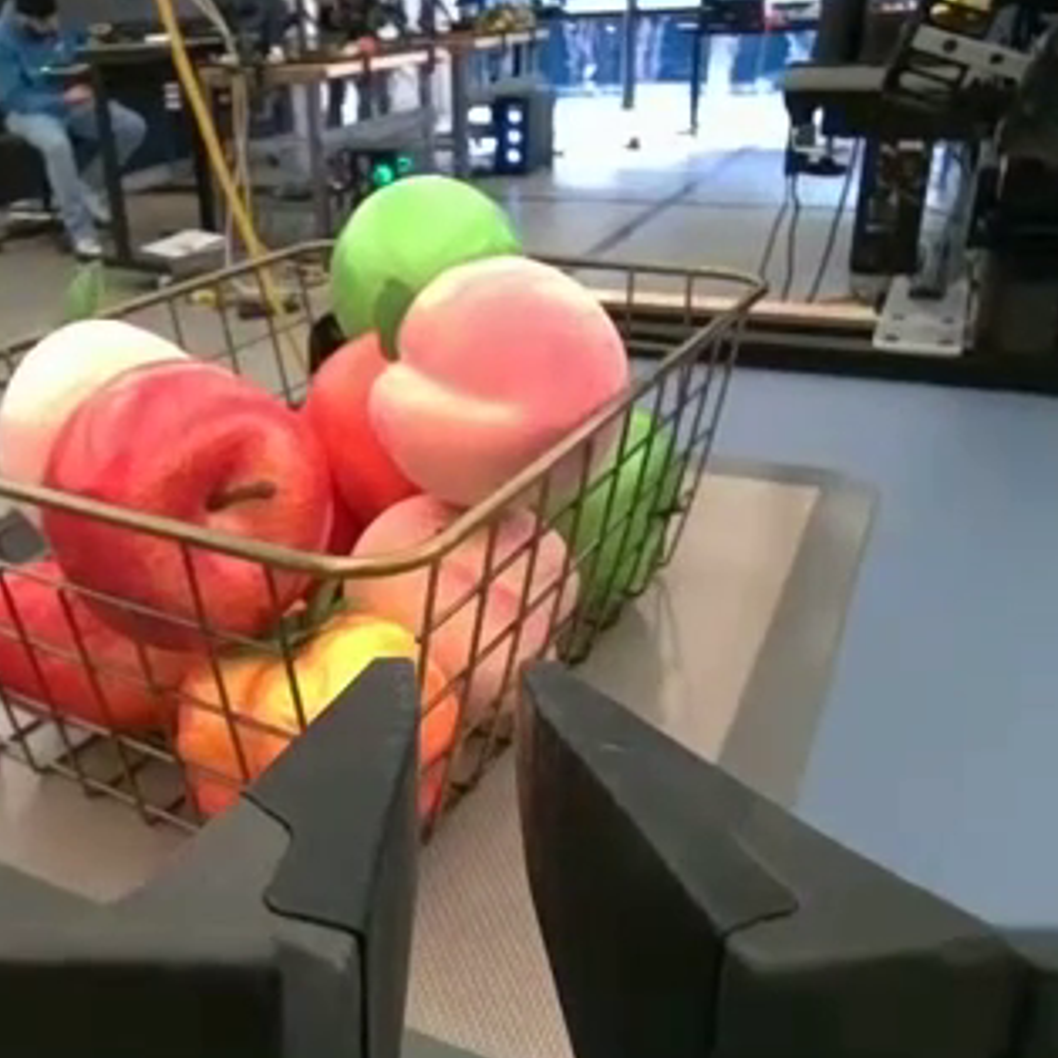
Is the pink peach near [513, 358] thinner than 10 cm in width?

Yes.

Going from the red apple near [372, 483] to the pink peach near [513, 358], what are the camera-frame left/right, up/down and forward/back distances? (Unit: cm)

4.0 right, then 3.3 up, then 5.5 back

